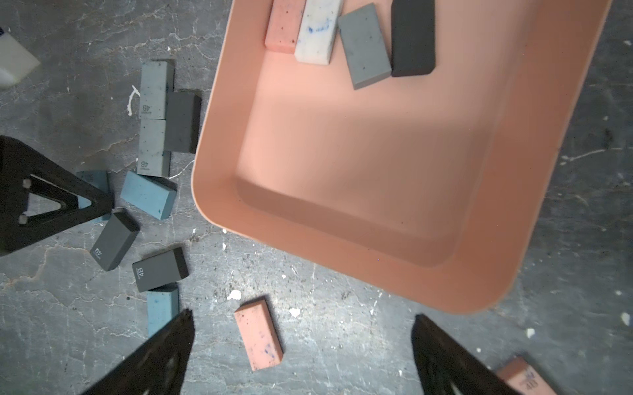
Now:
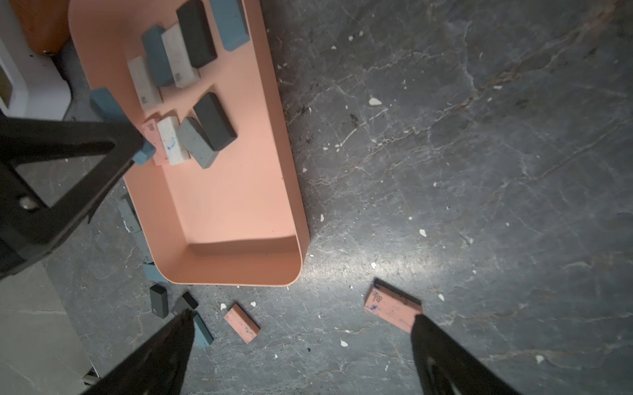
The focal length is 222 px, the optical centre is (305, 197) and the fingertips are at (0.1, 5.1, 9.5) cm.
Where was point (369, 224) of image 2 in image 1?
[555, 276]
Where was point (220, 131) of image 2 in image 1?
[419, 50]
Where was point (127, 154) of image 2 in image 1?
out of view
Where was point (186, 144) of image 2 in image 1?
[349, 38]
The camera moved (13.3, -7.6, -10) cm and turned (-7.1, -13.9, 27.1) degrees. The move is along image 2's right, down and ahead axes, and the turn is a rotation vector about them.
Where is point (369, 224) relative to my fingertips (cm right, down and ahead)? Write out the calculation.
In image 1: (555, 276)
Lens distortion: small
With the camera's turn undone = (555, 276) rotated by (7.1, 13.9, -27.1) degrees = (733, 85)
Parallax in x = 733 - 369 = 364 px
Pixels from centre = 733 - 305 = 428 px
Depth = (focal length · move right - pixels from centre · move ahead) / parallax = (222 · 13.3 - 428 · (-10)) / 364 = (2952.6 - (-4280)) / 364 = 7232.6 / 364 = 19.9 cm
Right of the camera ≈ 5.8 cm
Down from the camera ≈ 2.2 cm
Offset = (right, down, depth) - fingertips = (5.8, 2.2, 19.9) - (0.1, 5.1, 9.5) = (5.7, -2.9, 10.4) cm
Between the fingers? no
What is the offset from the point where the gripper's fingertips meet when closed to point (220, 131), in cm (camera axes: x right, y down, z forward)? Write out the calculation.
In image 1: (419, 50)
Lens distortion: small
With the camera's turn undone = (419, 50) rotated by (7.1, 13.9, -27.1) degrees = (400, -79)
Parallax in y = -79 - 131 = -210 px
Pixels from centre = -79 - 197 = -276 px
Depth = (focal length · move down - pixels from centre · move ahead) / parallax = (222 · (-7.6) - (-276) · (-10)) / (-210) = (-1687.2 - 2760) / (-210) = -4447.2 / (-210) = 21.2 cm
Right of the camera ≈ -8.1 cm
Down from the camera ≈ -5.9 cm
Offset = (right, down, depth) - fingertips = (-8.1, -5.9, 21.2) - (0.1, 5.1, 9.5) = (-8.2, -11.0, 11.7) cm
Between the fingers? no
